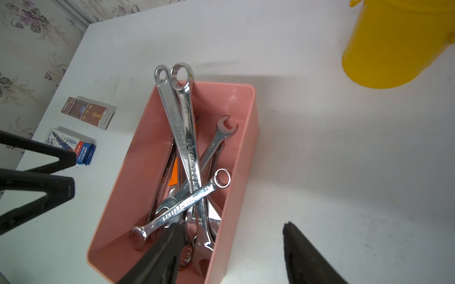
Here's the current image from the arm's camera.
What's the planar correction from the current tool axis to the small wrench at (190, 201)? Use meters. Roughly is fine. 0.05 m to the left and 0.08 m down
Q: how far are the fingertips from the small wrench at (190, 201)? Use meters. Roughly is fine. 0.13 m
